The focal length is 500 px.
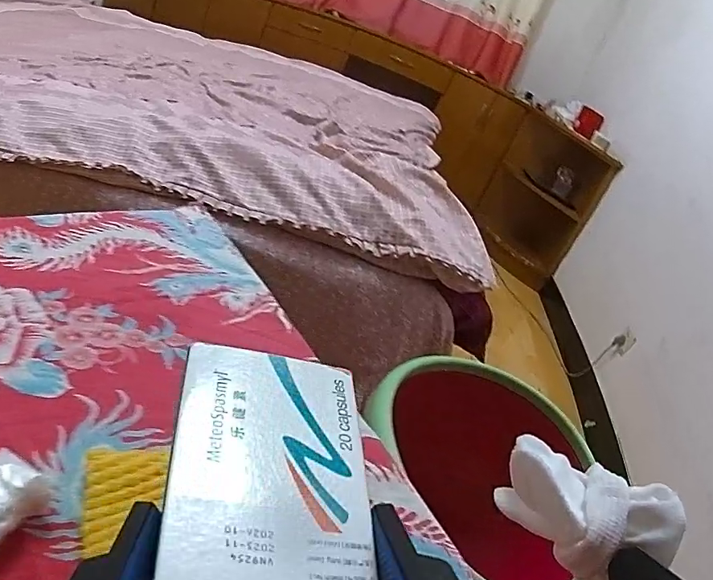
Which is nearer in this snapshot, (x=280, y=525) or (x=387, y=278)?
(x=280, y=525)

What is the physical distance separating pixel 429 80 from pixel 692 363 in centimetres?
217.2

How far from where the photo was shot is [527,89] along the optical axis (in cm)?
298.2

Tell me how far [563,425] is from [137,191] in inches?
25.44

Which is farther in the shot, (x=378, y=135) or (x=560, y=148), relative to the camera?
(x=560, y=148)

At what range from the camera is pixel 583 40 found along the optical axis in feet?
8.831

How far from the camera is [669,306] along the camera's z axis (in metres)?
1.434

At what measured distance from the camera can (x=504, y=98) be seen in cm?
257.8

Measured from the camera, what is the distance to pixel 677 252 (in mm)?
1489

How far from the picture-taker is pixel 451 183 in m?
2.846

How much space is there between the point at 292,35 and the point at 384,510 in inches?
121.59

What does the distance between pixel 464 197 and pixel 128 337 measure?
2703 mm

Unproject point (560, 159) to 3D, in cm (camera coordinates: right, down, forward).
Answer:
(109.1, -72.2, 241.9)

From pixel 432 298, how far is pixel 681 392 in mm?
1005

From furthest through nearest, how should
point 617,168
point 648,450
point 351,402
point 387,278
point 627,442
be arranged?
1. point 617,168
2. point 627,442
3. point 648,450
4. point 387,278
5. point 351,402

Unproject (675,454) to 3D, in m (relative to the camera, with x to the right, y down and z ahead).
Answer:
(0.918, 0.391, 1.124)

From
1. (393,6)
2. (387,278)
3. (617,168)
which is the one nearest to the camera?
(387,278)

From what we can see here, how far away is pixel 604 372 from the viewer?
64.65 inches

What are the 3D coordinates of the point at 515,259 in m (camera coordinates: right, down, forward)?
(0.818, -0.179, 2.460)

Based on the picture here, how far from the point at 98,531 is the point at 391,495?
0.166 meters

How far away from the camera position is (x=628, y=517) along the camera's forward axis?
0.512ft

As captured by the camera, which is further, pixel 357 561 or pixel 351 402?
pixel 351 402

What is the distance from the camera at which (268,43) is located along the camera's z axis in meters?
2.734
